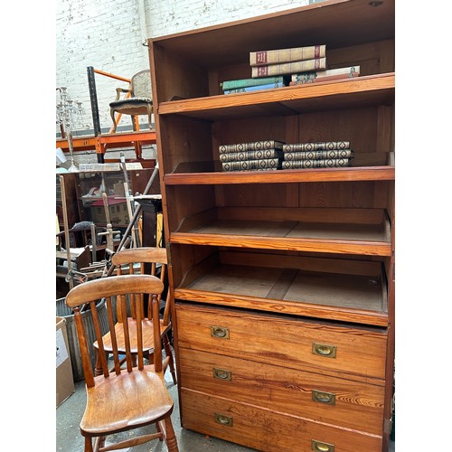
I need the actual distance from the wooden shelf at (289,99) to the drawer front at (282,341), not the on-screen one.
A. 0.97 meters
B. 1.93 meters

A.

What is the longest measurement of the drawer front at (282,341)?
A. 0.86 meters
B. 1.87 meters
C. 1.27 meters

A.

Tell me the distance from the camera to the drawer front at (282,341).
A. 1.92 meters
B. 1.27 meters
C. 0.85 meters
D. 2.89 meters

A.

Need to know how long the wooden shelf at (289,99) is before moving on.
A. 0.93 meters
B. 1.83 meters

A.

